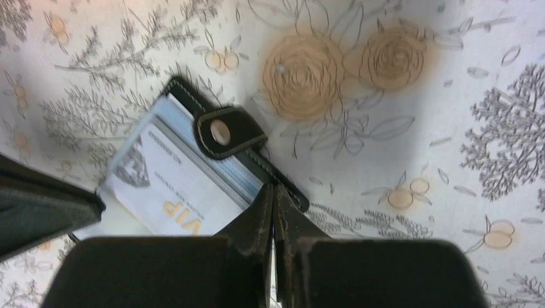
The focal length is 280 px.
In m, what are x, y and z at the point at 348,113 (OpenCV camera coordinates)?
(0.035, -0.021, 0.135)

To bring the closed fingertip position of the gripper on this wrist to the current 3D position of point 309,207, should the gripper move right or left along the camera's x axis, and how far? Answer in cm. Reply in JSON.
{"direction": "right", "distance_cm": 2.0}

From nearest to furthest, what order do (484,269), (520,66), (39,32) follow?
(520,66)
(484,269)
(39,32)

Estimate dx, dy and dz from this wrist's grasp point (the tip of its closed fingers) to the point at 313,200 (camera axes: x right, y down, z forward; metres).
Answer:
(0.022, 0.005, 0.003)

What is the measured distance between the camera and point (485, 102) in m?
0.118

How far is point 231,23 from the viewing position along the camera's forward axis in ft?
0.454

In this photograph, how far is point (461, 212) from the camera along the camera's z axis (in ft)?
0.435

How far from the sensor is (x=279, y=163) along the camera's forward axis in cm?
15.2

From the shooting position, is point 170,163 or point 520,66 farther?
point 170,163

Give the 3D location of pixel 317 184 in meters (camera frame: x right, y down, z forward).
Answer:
(0.022, 0.015, 0.149)

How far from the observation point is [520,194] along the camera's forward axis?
0.406 ft

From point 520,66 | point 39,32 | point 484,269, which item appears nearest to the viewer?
point 520,66

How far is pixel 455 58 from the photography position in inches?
4.59

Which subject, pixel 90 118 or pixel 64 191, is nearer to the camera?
pixel 64 191

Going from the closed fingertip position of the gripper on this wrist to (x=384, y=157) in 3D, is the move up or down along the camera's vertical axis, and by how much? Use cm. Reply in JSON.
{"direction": "up", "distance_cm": 1.8}

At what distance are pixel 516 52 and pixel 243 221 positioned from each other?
126mm

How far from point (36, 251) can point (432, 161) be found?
308 millimetres

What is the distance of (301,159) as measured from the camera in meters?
0.148

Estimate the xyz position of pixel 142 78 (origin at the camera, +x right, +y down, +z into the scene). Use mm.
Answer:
(-77, -46, 161)

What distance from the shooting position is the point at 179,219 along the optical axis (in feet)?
0.533

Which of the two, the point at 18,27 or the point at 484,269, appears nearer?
the point at 484,269

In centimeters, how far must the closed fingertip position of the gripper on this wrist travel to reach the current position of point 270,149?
2.3

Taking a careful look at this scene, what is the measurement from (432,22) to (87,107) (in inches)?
7.85

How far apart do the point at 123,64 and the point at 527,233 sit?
22.7 centimetres

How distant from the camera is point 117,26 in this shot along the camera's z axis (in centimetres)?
15.6

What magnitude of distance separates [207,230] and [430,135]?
0.127m

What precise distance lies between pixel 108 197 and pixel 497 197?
21.8 cm
